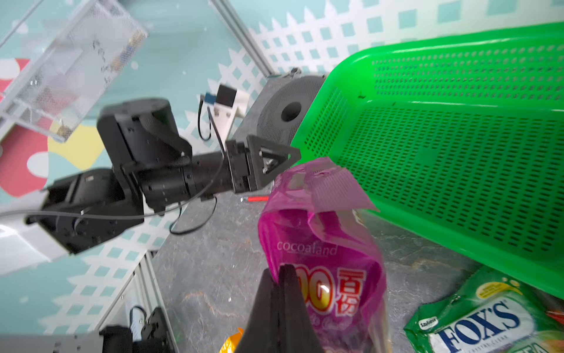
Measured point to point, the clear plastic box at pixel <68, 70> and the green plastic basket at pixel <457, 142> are 64.9 cm apart.
